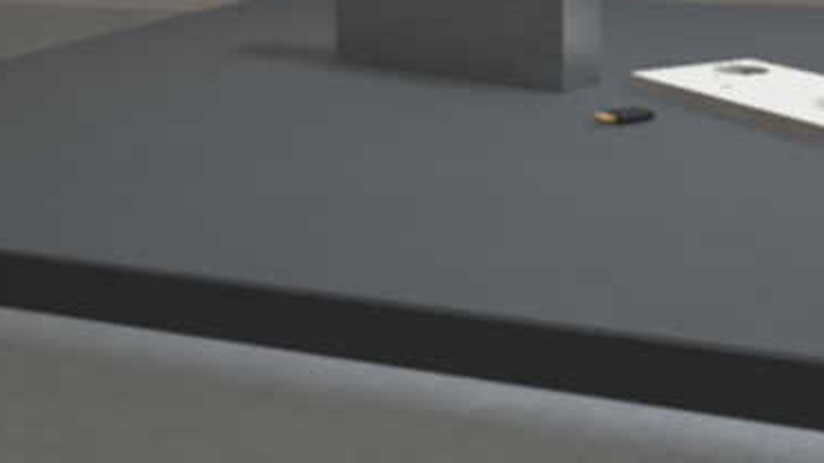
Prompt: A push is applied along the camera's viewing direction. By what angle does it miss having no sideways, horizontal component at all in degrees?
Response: 73

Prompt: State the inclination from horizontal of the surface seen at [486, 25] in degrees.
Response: 90

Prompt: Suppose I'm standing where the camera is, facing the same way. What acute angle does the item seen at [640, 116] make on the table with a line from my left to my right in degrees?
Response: 29

